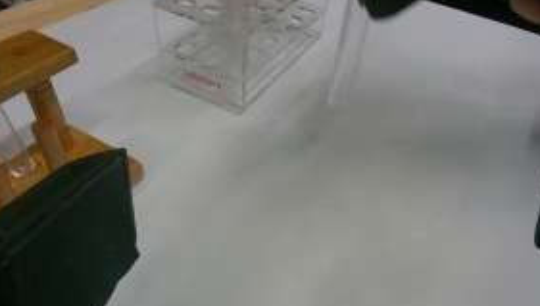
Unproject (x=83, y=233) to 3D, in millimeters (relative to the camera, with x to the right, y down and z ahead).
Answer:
(-31, 14, 73)

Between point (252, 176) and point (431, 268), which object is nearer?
point (431, 268)

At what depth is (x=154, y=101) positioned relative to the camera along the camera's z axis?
0.34 m

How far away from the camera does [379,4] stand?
0.20 meters

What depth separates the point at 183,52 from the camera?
0.34 meters

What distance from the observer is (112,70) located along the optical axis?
0.37 metres

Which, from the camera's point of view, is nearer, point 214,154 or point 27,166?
point 27,166

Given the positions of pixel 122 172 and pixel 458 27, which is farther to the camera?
pixel 458 27

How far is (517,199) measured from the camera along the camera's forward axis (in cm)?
28.5

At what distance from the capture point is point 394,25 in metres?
0.46

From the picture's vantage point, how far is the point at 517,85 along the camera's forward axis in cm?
39.1

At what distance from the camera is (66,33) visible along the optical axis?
40.7 cm

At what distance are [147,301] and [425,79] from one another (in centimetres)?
30.7

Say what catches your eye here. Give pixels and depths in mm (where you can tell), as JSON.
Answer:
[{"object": "clear rack", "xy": [204, 64]}, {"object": "held tube", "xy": [348, 43], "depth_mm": 222}]

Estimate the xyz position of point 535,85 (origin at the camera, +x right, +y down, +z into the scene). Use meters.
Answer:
(0.261, -0.066, 0.392)

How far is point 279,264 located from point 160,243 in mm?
70

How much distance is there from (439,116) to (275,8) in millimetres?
164

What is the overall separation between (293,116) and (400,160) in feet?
0.30
